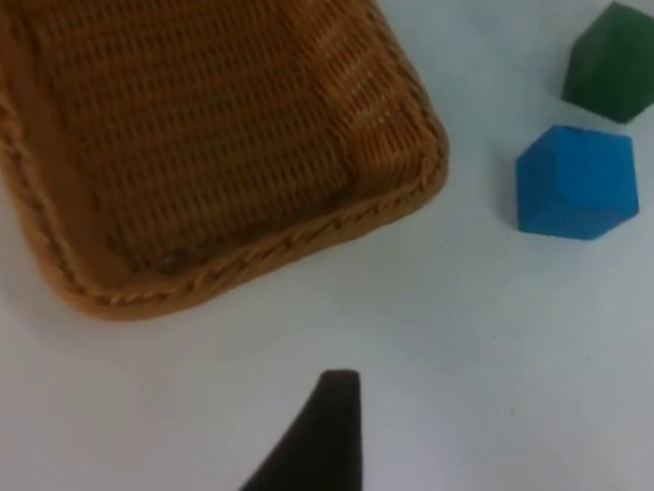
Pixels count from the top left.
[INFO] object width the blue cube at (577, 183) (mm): 69
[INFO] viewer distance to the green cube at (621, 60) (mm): 443
